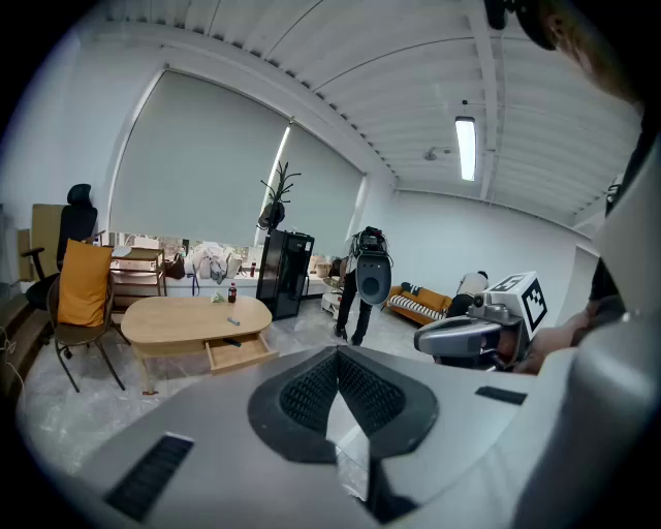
the surface at column 246, row 179 distance from lens ... 1.6 m
lens-to-surface at column 265, row 333 distance ... 1.5 m
depth to the surface at column 245, row 199 ... 1.7 m
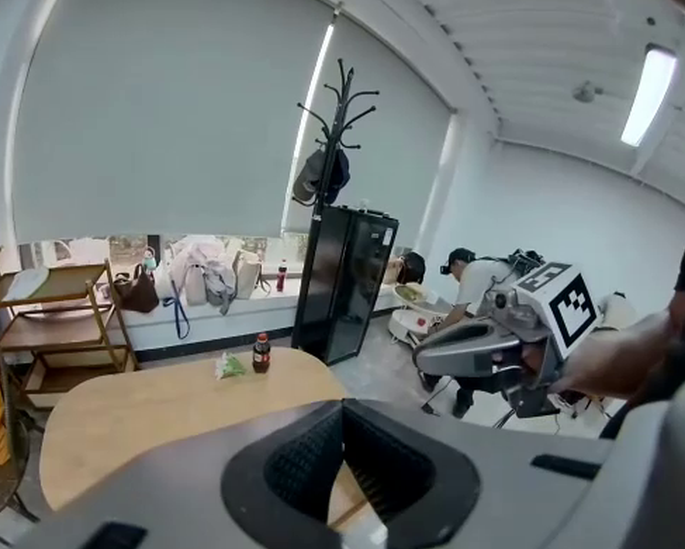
the surface at column 431, row 207 distance from lens ... 2.4 m
lens-to-surface at column 210, row 375 distance ... 0.6 m
depth to the surface at column 238, row 151 ... 1.1 m
